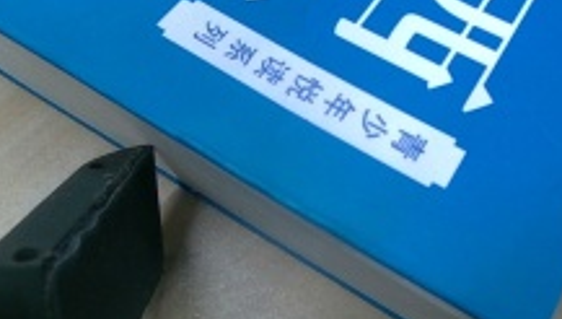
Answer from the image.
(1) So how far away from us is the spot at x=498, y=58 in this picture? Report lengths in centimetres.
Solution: 7 cm
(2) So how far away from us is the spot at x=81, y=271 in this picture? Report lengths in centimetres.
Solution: 7 cm
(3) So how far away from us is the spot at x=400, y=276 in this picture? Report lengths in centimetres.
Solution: 6 cm
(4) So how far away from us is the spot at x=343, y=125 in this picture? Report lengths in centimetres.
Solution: 7 cm
